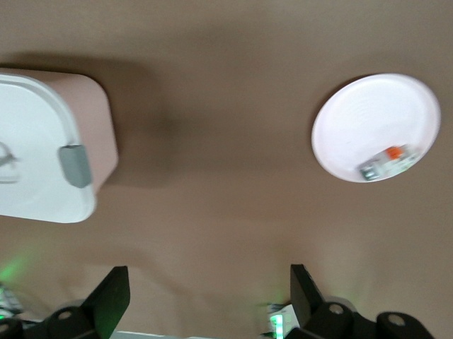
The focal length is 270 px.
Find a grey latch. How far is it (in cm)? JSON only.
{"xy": [73, 155], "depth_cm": 36.8}
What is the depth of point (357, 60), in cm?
40.3
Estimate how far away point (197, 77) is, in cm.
45.0
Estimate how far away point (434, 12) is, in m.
0.361
